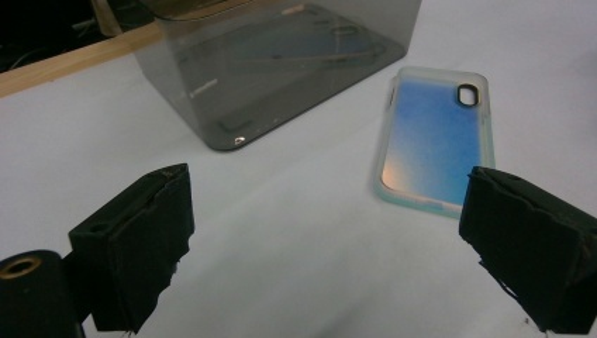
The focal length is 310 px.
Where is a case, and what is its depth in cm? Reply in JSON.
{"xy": [437, 138], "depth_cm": 23.0}
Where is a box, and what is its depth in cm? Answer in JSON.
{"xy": [282, 57], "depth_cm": 20.2}
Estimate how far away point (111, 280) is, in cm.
6.2
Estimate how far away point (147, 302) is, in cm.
7.0
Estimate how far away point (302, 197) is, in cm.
20.1
